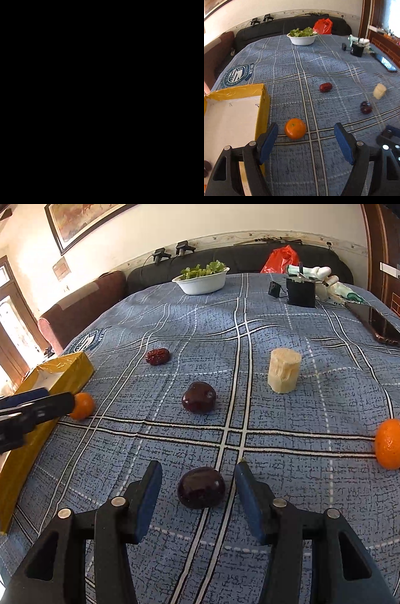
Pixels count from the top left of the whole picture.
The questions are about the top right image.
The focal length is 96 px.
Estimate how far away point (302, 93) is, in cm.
21.9
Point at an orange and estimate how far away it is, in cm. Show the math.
Position in the image: (295, 128)
Edges: (287, 121), (303, 136)
Size in pixels = √((303 − 287)² + (136 − 121)²) = 22 px
Actual size ≈ 3.5 cm
Distance from the camera = focal length × actual size ÷ size in pixels = 96 × 3.5 ÷ 22 = 15.3 cm
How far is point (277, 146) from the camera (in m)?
0.145
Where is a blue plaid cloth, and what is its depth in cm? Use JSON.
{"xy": [322, 68], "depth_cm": 27.7}
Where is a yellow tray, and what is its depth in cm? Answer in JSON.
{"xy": [263, 102], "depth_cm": 16.2}
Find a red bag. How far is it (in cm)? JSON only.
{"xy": [322, 26], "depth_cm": 79.8}
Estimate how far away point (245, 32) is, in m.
0.958
